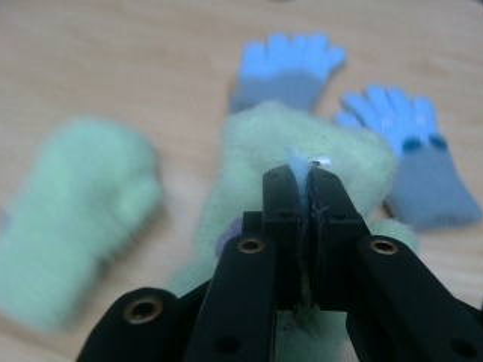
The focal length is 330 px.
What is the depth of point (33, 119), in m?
0.231
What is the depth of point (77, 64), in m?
0.272
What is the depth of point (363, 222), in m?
0.077
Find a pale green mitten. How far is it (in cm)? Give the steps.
Pixel: (88, 199)
Edge pixels: (7, 315), (131, 130)
Size in the image = sqrt((131 - 7)^2 + (315 - 130)^2) = 223 px
Actual size: about 10.9 cm
Depth = focal length * actual size / size in the image = 330 * 10.9 / 223 = 16.1 cm
